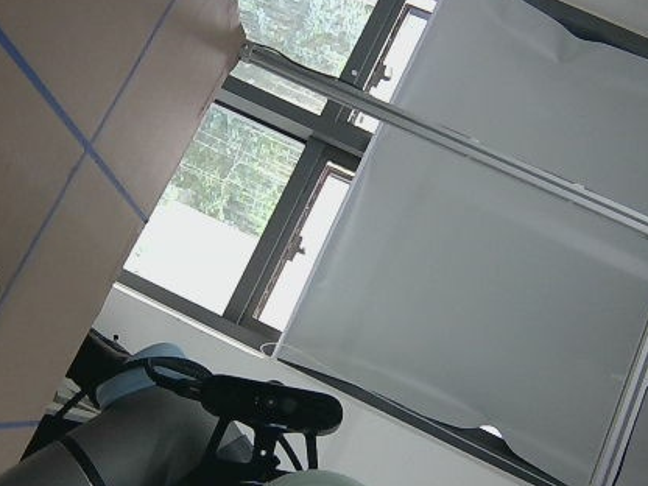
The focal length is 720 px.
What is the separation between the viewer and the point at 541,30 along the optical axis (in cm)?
288.7

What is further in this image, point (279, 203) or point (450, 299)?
point (279, 203)

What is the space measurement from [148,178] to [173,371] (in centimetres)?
77.0

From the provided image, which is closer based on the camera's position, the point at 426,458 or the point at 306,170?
the point at 426,458

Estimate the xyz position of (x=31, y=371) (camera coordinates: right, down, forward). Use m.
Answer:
(-0.452, 0.199, 1.103)

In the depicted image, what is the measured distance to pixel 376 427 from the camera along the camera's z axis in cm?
243.7

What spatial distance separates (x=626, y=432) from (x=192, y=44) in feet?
3.156

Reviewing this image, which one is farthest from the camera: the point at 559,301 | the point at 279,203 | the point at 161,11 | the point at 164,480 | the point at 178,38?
the point at 279,203

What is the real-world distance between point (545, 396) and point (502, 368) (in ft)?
0.560

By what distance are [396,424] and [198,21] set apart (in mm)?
1694

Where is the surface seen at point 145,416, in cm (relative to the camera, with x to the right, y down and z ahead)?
(-12.4, 12.1, 50.0)

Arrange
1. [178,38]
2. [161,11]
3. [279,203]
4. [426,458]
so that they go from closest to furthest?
[161,11], [178,38], [426,458], [279,203]

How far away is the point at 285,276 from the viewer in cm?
280.8

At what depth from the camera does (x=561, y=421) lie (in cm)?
251.0

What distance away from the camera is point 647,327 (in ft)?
4.278

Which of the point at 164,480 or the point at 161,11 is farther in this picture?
the point at 161,11

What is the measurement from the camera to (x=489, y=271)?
8.540 feet

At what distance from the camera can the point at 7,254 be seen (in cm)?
85.4

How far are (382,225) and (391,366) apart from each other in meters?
0.506

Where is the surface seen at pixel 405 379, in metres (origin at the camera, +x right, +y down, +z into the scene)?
(0.283, 0.473, 2.538)

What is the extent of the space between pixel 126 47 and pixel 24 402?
0.594 meters

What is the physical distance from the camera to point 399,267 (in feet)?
8.557

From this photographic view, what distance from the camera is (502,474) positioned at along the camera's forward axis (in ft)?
7.916
